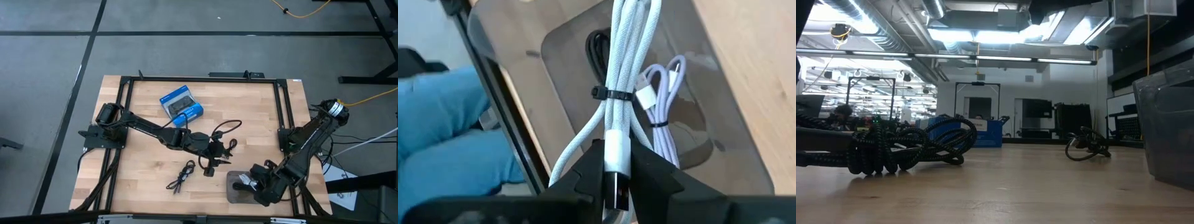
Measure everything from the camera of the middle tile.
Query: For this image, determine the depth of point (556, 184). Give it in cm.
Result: 6.2 centimetres
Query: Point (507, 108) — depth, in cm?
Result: 23.0 centimetres
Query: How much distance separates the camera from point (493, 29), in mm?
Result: 167 millimetres
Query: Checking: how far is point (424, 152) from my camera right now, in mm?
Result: 525 millimetres
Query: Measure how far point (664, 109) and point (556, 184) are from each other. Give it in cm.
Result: 12.7 centimetres
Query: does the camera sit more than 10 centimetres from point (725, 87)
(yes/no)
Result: yes
